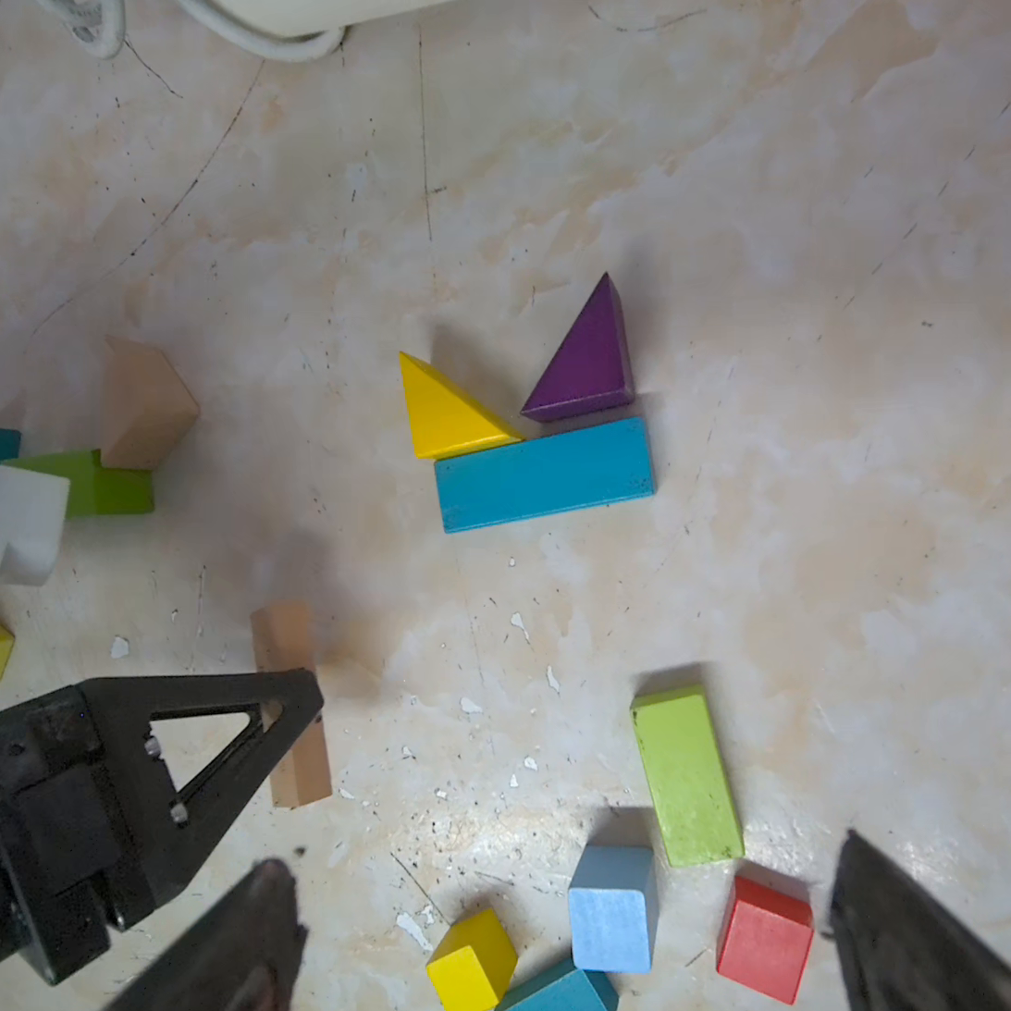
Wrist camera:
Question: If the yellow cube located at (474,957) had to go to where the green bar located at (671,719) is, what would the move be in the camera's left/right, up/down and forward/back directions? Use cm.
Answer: 8.0 centimeters to the right; 9.6 centimeters up; 1.4 centimeters back

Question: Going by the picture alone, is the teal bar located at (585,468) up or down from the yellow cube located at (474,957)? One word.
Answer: up

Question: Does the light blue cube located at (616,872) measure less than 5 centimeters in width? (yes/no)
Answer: yes

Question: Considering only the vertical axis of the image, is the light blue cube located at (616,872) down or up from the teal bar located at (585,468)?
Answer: down

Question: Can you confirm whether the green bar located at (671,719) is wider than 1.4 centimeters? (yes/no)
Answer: yes

